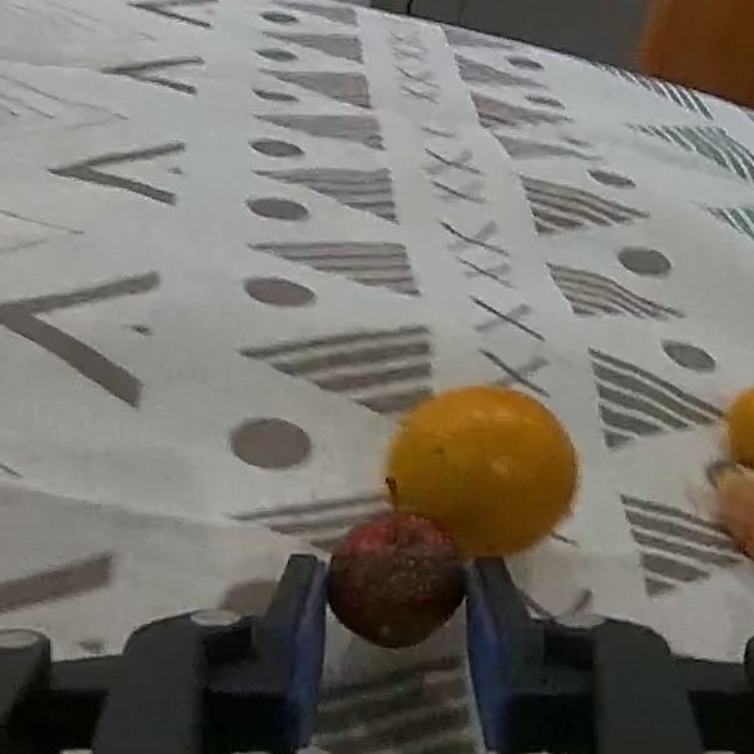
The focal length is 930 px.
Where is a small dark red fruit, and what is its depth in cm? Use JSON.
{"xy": [393, 575], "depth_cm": 13.9}
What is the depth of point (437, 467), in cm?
17.6
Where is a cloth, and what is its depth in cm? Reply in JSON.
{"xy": [51, 298], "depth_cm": 21.9}
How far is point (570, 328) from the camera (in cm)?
26.1
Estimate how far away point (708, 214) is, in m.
0.341
